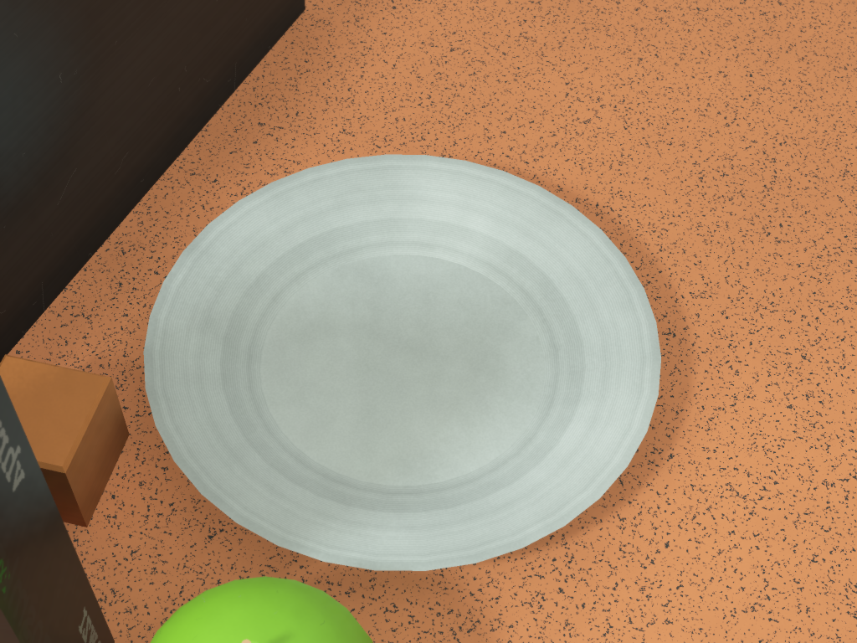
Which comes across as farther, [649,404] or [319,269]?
[319,269]

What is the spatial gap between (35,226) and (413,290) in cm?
14.1

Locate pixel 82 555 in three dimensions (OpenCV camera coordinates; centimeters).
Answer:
(-11.5, 7.8, 41.9)

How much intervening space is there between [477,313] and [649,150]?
4.74 inches

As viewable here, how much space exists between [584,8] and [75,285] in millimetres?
272

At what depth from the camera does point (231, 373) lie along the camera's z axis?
1.491 feet

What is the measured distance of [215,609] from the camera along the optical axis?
13.48 inches

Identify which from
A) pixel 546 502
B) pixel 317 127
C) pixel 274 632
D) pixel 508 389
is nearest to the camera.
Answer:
pixel 274 632

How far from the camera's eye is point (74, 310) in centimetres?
48.2

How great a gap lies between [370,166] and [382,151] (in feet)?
0.109

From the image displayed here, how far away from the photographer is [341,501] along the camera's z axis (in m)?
0.422

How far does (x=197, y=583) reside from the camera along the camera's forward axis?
0.414 meters

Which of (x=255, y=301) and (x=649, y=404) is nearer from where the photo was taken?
(x=649, y=404)

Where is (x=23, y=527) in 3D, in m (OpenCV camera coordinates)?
(-0.099, 0.050, 0.308)

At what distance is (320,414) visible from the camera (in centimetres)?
45.0

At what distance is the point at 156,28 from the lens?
1.576ft

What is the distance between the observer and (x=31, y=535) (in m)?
0.314
